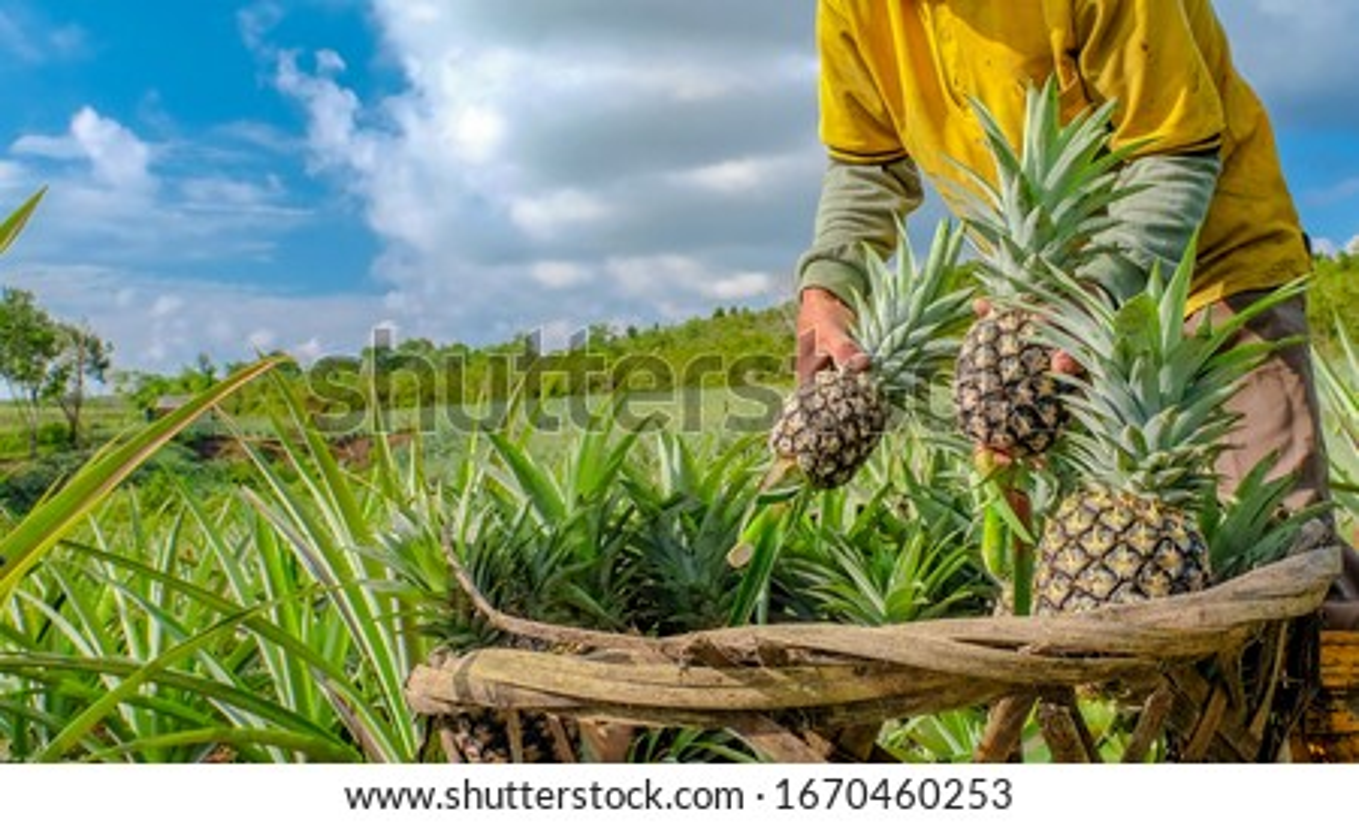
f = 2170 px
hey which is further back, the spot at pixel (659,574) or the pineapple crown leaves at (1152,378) The spot at pixel (659,574).
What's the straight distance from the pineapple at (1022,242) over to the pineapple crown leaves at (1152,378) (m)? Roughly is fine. ~0.2 meters.
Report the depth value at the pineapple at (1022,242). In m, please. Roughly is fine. ~2.0 meters.
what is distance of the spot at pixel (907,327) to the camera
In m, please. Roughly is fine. ~2.1 meters.
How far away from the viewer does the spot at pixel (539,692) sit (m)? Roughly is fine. ~1.9 meters.
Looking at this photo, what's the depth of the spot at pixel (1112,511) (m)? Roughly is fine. ~1.9 meters.
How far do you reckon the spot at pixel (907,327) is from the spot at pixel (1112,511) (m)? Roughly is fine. ~0.3 meters.
